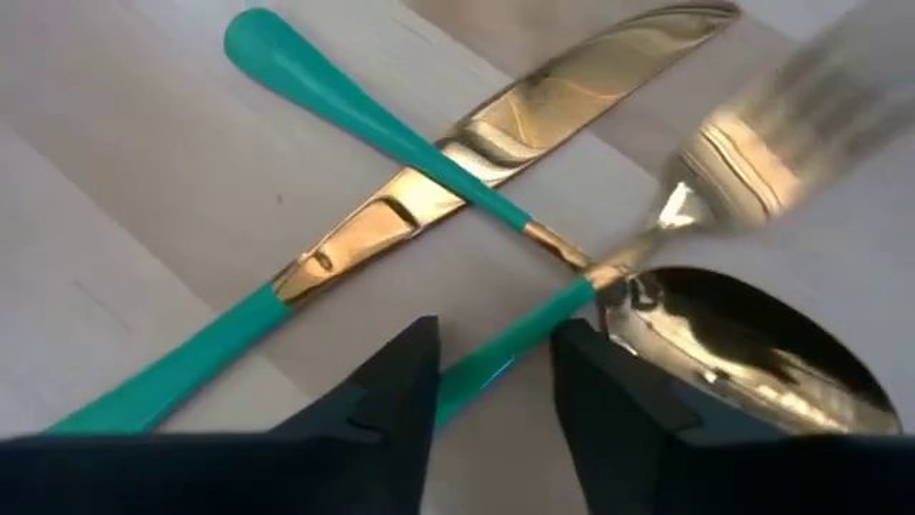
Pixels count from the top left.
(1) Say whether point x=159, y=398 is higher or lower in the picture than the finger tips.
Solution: Point x=159, y=398 is lower in the picture.
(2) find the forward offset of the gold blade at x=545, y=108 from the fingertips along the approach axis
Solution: The gold blade at x=545, y=108 is 1 centimeter ahead.
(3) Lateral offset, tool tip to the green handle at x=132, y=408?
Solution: I'd say 8 centimeters left.
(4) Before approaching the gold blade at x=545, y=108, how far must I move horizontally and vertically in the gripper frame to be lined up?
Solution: You'd move 1 centimeter right and 5 centimeters up.
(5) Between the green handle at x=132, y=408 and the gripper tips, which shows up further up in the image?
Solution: The gripper tips are further up in the image.
